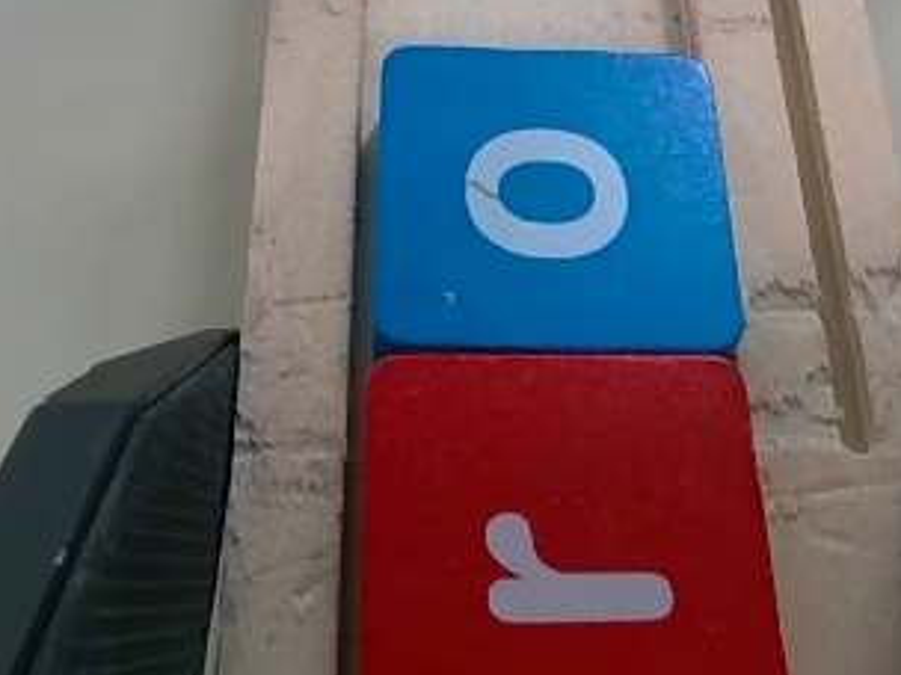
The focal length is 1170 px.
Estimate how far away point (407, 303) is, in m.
0.096
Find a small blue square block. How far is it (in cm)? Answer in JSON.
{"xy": [549, 185], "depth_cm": 10.3}
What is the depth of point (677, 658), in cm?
8.2
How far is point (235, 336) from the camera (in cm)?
10.0
